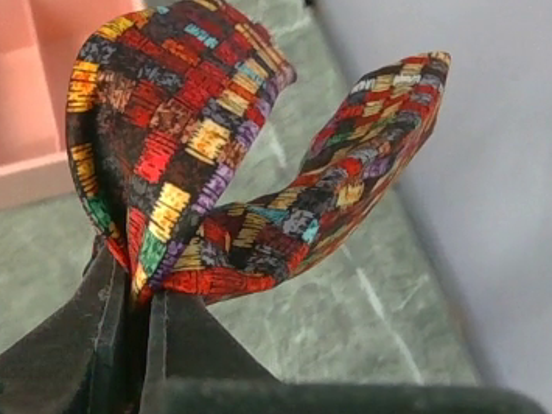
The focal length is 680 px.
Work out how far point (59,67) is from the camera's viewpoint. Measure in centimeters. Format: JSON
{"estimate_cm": 43}

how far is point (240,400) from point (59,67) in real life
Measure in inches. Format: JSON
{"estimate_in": 17}

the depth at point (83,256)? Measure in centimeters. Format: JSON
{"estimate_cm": 41}

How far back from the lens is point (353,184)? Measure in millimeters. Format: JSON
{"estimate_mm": 142}

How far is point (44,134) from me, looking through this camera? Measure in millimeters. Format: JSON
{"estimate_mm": 417}

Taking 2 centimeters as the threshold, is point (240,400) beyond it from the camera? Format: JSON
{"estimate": true}

